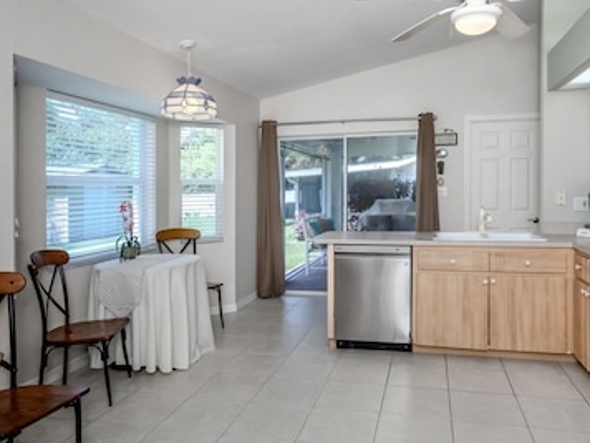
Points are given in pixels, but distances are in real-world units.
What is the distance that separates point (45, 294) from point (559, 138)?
165 inches

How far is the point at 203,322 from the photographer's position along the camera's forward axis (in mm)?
4098

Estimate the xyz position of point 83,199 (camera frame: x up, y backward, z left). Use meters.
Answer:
(0.14, -4.31, 1.65)

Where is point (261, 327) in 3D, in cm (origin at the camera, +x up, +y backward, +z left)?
(-106, -488, 31)

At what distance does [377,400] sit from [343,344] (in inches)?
45.2

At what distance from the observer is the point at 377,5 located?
4108 millimetres

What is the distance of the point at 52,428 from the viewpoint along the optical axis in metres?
2.87

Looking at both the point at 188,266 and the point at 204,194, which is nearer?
the point at 188,266

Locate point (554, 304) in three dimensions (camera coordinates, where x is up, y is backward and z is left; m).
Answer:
(-0.61, -3.34, -1.94)

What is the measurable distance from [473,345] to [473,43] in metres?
3.62

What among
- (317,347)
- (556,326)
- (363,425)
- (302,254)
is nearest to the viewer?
(363,425)

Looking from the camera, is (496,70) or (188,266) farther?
(496,70)

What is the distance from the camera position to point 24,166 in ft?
12.0

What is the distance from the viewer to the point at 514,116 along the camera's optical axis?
17.5ft

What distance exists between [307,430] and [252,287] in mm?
3655

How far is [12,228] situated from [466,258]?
2918mm

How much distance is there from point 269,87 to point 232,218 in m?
1.59

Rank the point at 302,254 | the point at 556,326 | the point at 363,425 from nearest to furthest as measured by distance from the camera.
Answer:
the point at 363,425 → the point at 556,326 → the point at 302,254

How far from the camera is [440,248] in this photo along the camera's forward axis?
3.71 m

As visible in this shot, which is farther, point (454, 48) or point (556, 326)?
point (454, 48)

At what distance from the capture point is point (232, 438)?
8.35ft

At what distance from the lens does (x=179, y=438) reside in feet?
8.52

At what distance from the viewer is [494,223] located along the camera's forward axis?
17.5ft
